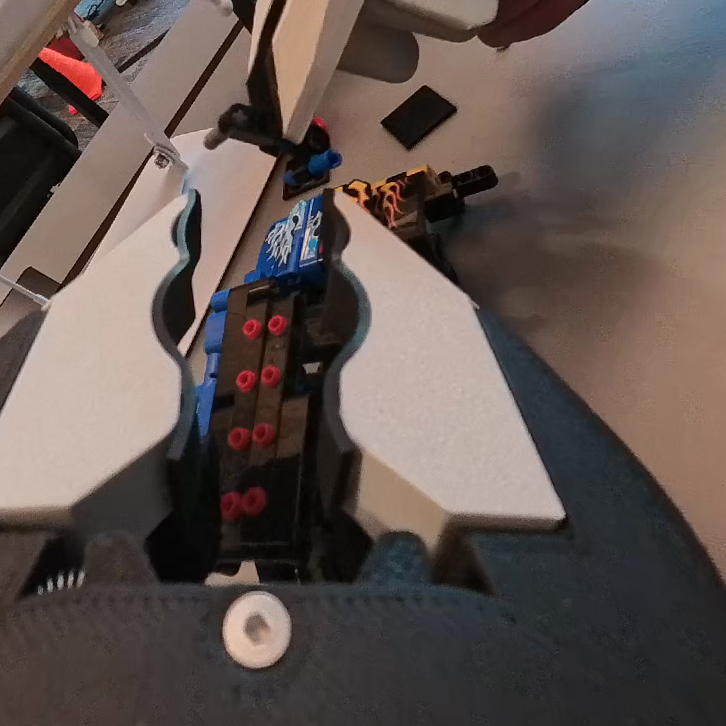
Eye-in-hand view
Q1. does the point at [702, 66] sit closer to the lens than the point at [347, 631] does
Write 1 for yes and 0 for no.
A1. 0

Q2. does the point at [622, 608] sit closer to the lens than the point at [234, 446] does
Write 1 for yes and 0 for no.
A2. 1

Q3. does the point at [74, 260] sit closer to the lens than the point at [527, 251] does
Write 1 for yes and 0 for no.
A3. 0

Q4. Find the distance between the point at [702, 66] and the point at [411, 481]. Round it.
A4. approx. 0.24 m

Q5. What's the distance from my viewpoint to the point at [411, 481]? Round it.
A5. approx. 0.07 m

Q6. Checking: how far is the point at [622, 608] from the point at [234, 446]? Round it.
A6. approx. 0.10 m

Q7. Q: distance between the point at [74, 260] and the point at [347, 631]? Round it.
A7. approx. 0.47 m

